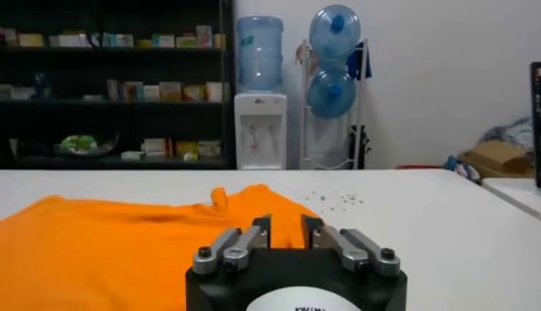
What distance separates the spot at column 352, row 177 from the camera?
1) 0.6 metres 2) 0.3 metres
1
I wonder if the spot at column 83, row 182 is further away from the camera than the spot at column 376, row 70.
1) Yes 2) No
2
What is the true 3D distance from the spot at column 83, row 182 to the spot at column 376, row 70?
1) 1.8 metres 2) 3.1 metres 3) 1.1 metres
1
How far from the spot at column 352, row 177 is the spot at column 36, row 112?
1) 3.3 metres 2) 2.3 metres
2
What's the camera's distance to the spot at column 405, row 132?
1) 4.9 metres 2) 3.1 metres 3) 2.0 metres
3
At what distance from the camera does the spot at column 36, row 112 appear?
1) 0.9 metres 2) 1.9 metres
2
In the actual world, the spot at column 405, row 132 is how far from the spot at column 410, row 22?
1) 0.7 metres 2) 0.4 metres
1
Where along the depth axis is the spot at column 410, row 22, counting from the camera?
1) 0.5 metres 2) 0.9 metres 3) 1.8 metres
3
